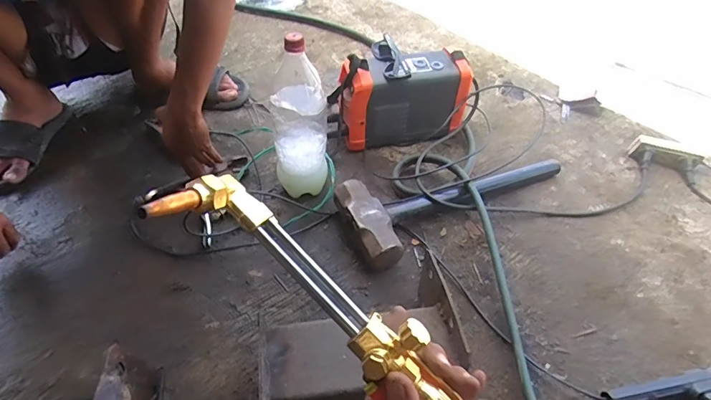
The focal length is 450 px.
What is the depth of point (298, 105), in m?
0.71
